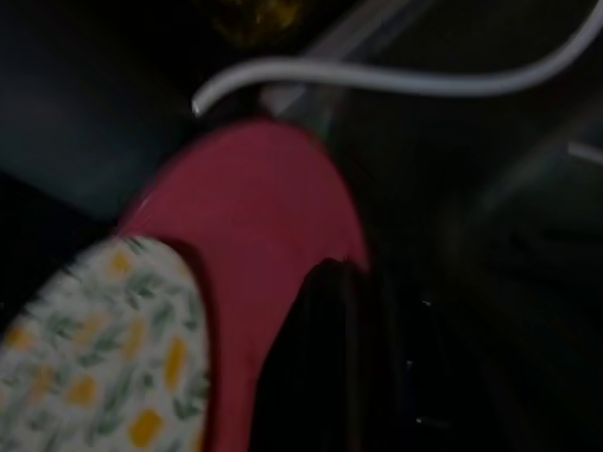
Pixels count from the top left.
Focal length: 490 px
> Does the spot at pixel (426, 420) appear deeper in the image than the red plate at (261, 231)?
no
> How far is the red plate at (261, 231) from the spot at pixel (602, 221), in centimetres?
28.9 cm
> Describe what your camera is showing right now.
A dim, blurry close-up shows a rounded patterned object beside a plain reddish-pink rounded one, with a curved white cable-like strip above them and dark shapes around.
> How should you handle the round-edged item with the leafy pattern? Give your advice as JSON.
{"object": "round-edged item with the leafy pattern", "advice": "Approach slowly, grip it gently by its rim and keep it level as you lift, since it might be breakable."}
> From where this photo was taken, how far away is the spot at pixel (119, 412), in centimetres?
20.4 cm
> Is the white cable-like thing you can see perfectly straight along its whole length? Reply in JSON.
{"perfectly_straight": false, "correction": "The white cable-like thing is curved."}
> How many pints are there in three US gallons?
There are 24 US pints in three US gallons.
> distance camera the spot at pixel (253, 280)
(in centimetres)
17.0 cm
